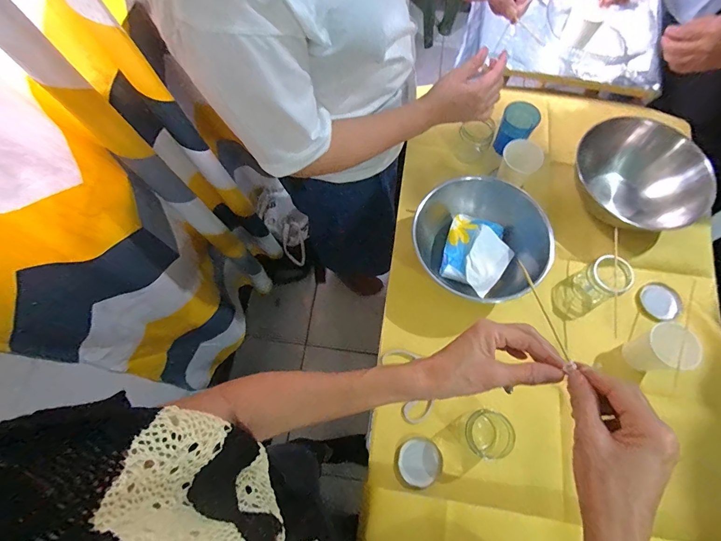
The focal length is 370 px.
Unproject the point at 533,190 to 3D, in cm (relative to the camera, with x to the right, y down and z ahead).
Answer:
(36.7, -17.1, 79.3)

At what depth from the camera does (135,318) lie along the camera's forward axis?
0.669 metres

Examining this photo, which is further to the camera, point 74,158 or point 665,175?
point 665,175

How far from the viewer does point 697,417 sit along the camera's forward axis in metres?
0.586

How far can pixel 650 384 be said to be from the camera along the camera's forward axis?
620 mm

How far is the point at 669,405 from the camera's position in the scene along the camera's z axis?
1.933 ft

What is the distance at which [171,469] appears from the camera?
0.845 ft

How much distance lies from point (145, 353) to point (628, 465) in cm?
81.4

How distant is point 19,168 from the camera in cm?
42.4

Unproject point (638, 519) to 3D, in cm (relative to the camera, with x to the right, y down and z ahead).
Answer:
(18.2, 16.3, 24.5)

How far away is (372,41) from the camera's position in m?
0.481

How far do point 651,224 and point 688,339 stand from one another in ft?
0.809

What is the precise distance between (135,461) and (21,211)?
0.353 m

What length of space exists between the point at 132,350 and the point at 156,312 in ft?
0.349

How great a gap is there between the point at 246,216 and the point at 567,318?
31.34 inches

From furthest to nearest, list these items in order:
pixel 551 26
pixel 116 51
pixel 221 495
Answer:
pixel 551 26, pixel 116 51, pixel 221 495

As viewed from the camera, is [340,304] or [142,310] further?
[340,304]

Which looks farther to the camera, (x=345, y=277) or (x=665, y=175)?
(x=345, y=277)

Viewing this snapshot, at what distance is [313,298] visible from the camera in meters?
1.397

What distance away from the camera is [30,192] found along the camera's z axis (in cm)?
43.7

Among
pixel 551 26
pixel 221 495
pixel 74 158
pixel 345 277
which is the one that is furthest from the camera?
pixel 345 277

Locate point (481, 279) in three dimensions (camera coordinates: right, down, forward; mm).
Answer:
(216, 16, 663)

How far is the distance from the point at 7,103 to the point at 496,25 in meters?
0.959
